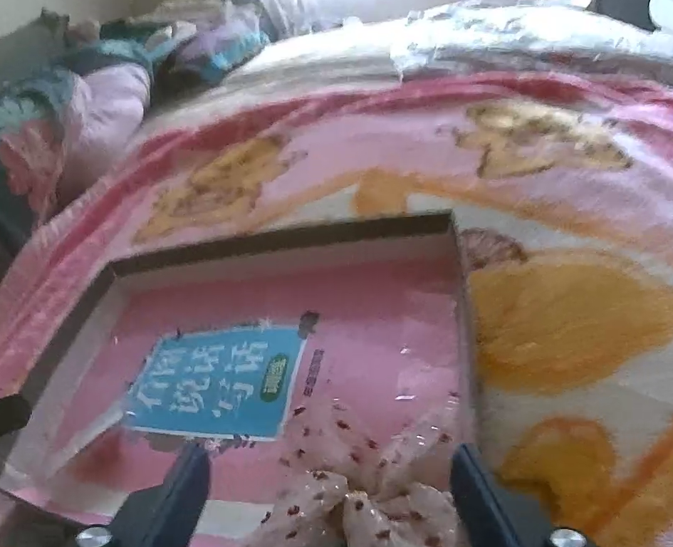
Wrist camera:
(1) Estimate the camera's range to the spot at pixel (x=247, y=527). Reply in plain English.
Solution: From the viewpoint of this photo, the spot at pixel (x=247, y=527) is 18.1 cm away.
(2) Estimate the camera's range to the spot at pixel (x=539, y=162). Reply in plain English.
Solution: From the viewpoint of this photo, the spot at pixel (x=539, y=162) is 38.5 cm away.
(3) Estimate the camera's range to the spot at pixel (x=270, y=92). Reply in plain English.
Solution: From the viewpoint of this photo, the spot at pixel (x=270, y=92) is 87.2 cm away.
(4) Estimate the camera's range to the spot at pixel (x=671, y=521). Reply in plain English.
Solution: From the viewpoint of this photo, the spot at pixel (x=671, y=521) is 12.9 cm away.
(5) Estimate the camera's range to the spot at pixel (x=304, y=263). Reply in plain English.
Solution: From the viewpoint of this photo, the spot at pixel (x=304, y=263) is 32.7 cm away.
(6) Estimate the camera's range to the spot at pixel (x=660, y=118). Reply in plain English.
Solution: From the viewpoint of this photo, the spot at pixel (x=660, y=118) is 42.1 cm away.
